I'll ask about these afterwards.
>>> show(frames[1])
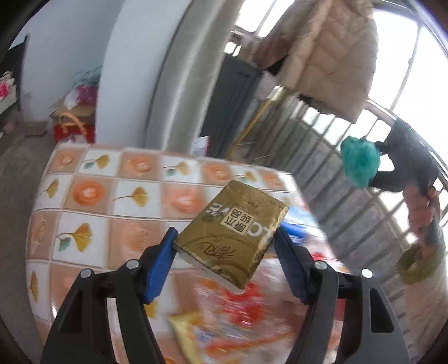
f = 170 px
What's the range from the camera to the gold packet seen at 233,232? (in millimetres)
Its depth is about 107 millimetres.
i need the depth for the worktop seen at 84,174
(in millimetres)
Its depth is about 271 millimetres.
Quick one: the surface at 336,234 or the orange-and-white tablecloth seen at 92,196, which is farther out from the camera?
The surface at 336,234 is further away.
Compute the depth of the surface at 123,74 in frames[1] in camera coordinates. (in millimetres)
I'd say 560 millimetres.
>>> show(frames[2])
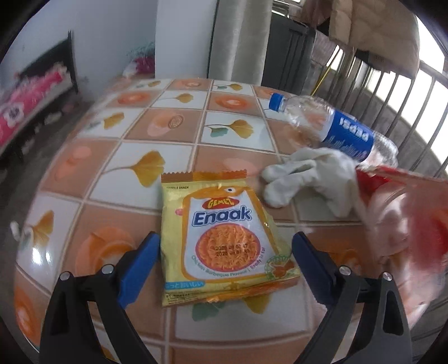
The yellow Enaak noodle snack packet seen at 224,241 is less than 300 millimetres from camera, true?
Yes
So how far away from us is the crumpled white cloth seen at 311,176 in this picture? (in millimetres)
About 154 millimetres from the camera.
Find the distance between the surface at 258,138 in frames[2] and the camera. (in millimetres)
Its depth is about 223 millimetres.
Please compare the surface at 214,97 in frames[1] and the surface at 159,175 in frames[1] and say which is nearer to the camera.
the surface at 159,175 in frames[1]
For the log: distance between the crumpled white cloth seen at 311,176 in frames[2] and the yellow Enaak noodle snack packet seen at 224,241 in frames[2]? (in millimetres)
They're about 107 millimetres apart.
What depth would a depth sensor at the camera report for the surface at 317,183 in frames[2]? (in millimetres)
153 millimetres, roughly.
